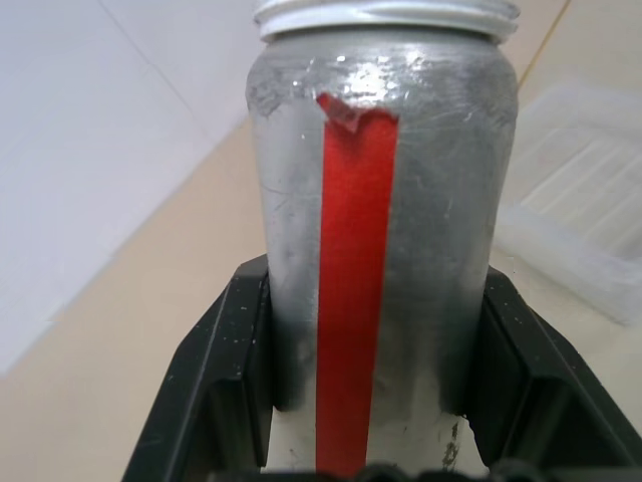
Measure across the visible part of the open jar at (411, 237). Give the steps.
Actual span ≈ 3.6 cm
Opposite edges: (267, 237), (491, 237)
Apparent span = 491 - 267 = 224 px
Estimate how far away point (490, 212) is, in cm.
6.2
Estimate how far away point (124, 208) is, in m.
0.478
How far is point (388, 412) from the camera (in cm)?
6.8
